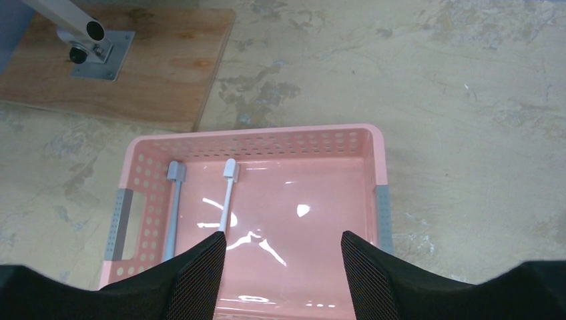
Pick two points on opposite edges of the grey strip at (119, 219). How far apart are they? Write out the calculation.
Real span ≈ 7.8 cm
Edges: (112, 260), (126, 189)
Span in pixels = √((126 - 112)² + (260 - 189)²) = 72 px
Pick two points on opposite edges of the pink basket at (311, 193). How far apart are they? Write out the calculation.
Real span ≈ 29.5 cm
Edges: (112, 222), (390, 222)
Span in pixels = 390 - 112 = 278 px
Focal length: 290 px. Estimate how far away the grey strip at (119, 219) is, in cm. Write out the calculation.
Distance from the camera = focal length × real span / span in pixels = 290 × 7.8 / 72 = 31.4 cm
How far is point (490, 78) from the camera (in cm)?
36.8
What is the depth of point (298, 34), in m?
0.448
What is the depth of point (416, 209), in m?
0.340
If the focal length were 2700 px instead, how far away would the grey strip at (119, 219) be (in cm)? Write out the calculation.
Distance from the camera = focal length × real span / span in pixels = 2700 × 7.8 / 72 = 292.5 cm
